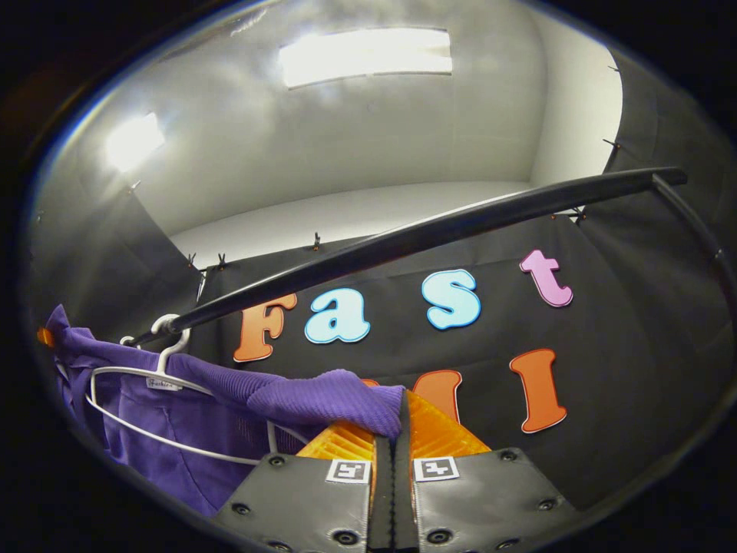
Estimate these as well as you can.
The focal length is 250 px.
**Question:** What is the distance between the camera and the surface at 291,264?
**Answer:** about 110.3 centimetres

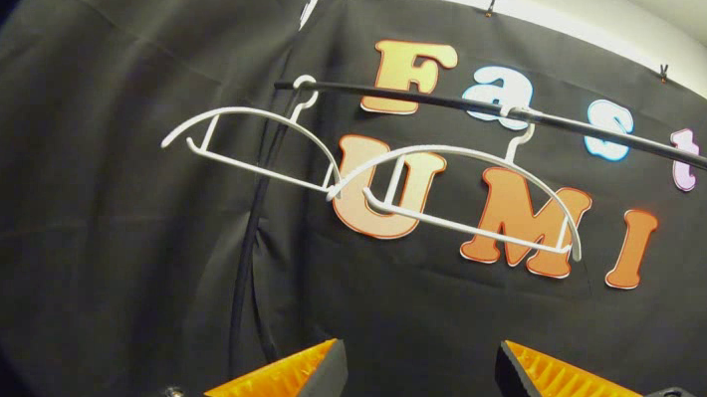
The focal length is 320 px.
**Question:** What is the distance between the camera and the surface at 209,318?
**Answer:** about 81.1 centimetres

